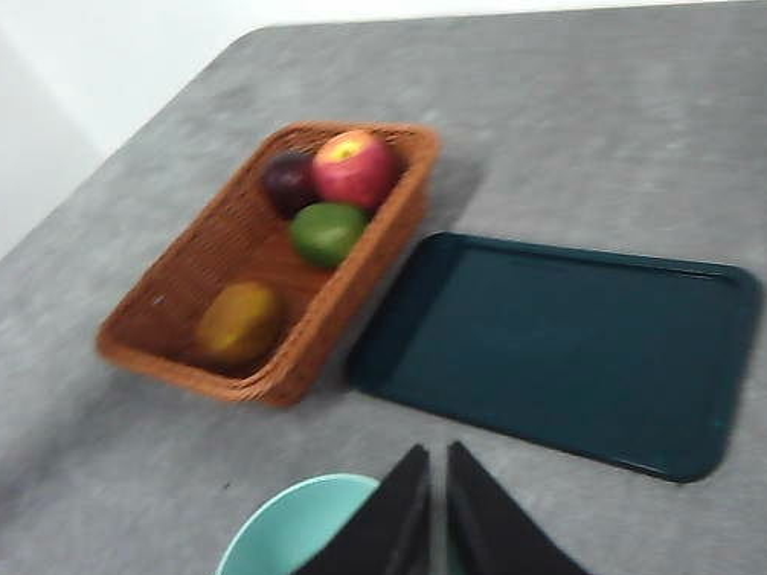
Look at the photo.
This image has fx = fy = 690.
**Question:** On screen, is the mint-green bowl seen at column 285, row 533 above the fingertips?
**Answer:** no

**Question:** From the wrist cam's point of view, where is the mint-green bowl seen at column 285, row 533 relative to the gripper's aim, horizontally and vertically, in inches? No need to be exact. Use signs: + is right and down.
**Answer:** [-3, 8]

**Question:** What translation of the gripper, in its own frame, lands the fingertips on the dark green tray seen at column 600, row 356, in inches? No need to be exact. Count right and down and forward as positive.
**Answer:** [4, 5, 12]

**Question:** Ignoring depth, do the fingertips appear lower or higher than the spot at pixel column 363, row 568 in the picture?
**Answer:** higher

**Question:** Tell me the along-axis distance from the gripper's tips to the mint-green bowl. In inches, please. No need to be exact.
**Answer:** 9

